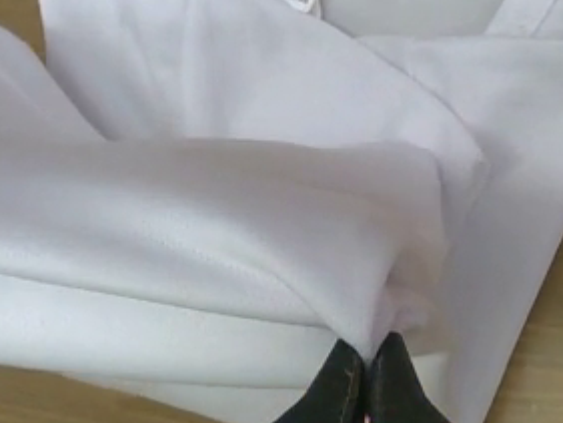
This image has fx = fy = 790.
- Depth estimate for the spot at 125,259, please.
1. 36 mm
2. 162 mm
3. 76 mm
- 2
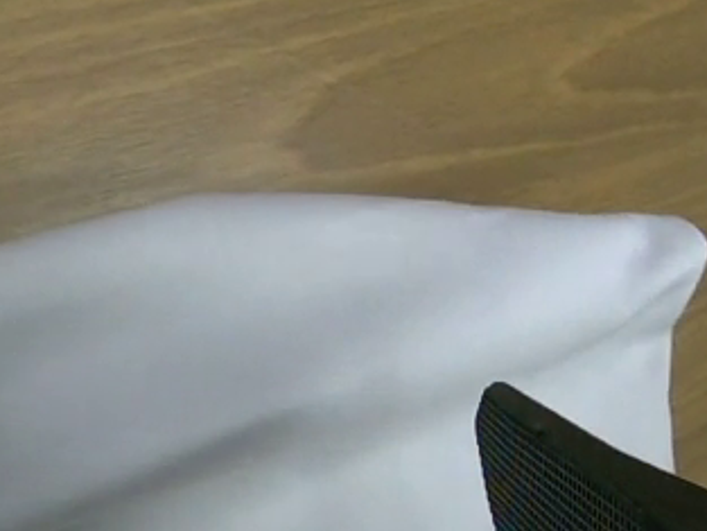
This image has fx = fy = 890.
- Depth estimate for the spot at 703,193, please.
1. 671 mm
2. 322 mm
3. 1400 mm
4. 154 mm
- 2
